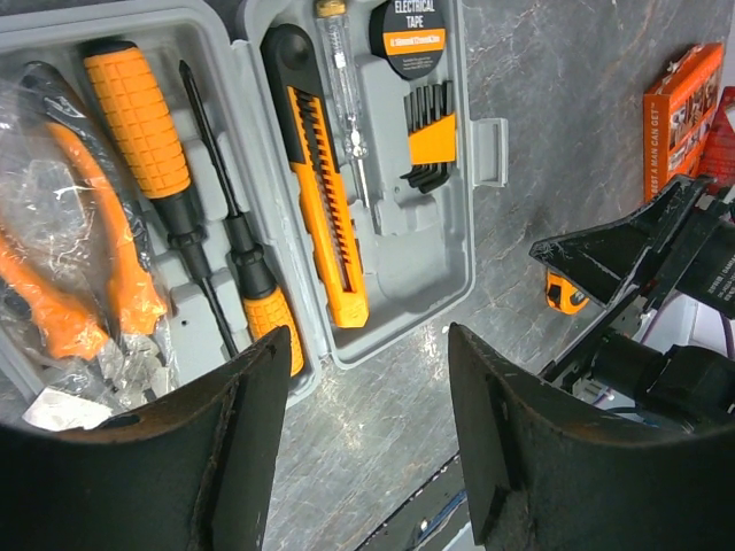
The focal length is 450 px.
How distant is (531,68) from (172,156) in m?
0.257

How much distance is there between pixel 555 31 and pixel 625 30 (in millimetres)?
98

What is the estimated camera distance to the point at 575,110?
14.39 inches

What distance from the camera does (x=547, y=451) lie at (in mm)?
64

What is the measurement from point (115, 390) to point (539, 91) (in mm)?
329

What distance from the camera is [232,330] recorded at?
0.223 meters

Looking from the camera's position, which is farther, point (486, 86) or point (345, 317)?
point (486, 86)

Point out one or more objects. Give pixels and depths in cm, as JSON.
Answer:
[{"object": "ridged knife", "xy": [322, 195], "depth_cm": 23.1}, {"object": "ribbed orange-handled screwdriver", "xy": [138, 126], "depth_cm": 16.5}]

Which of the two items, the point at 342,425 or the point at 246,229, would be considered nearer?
the point at 246,229

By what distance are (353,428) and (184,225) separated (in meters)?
0.206

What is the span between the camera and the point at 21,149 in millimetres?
150

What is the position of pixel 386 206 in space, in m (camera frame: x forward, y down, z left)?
(0.257, -0.040, -0.007)

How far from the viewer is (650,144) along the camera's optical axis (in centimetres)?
44.8

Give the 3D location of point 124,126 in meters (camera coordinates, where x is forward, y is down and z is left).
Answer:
(0.164, -0.055, 0.092)

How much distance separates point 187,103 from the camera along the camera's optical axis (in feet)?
0.601

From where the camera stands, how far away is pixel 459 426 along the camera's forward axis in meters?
0.127

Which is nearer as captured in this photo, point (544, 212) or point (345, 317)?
point (345, 317)

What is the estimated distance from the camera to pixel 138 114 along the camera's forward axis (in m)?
0.164
